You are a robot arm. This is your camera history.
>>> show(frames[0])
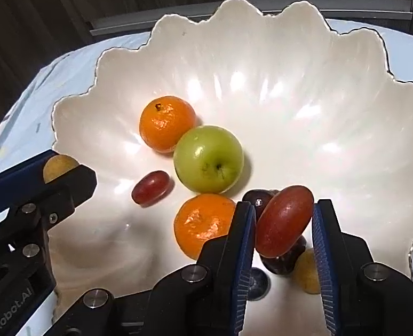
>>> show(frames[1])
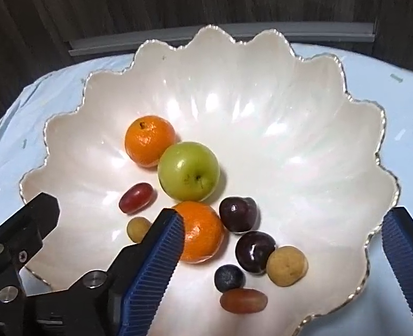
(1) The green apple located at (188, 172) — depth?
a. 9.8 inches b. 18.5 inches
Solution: a
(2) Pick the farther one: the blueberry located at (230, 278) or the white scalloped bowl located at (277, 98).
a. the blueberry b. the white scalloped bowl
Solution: b
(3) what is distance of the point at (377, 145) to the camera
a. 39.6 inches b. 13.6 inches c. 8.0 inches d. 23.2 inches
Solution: c
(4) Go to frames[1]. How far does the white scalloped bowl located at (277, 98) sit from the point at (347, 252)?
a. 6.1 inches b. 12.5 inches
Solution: a
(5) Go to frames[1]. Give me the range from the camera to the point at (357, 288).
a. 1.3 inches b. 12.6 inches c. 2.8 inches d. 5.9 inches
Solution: d
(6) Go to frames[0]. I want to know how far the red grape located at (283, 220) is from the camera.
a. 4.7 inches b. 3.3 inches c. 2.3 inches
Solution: a
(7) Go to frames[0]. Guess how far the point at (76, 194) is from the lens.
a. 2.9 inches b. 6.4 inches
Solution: b
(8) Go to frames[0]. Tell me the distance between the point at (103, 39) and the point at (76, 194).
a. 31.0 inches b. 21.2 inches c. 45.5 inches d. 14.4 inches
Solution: b
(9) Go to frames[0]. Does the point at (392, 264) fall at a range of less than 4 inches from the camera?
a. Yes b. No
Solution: b
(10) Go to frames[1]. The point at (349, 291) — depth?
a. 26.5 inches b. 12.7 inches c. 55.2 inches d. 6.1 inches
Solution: d
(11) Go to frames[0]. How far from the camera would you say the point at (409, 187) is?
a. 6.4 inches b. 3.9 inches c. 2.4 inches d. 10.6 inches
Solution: a
